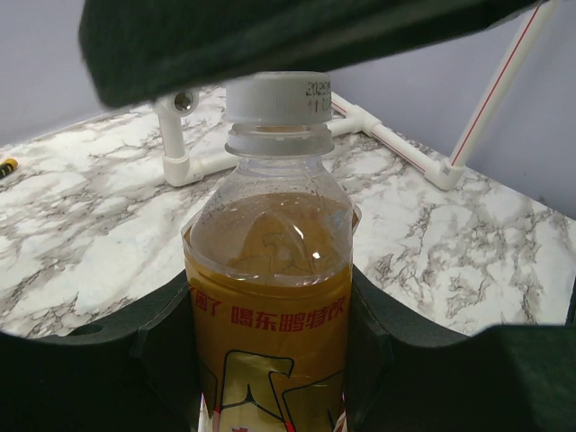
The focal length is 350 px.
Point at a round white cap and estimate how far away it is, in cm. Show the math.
Position in the image: (266, 98)
Endpoints: (226, 99), (330, 99)
Size in pixels = 330 − 226 = 104 px
True size ≈ 2.8 cm
Depth = focal length × true size / size in pixels = 350 × 2.8 / 104 = 9.4 cm
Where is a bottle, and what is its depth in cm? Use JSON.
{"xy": [268, 242], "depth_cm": 9.3}
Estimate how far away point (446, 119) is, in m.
0.662
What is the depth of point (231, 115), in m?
0.095
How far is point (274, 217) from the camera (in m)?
0.094
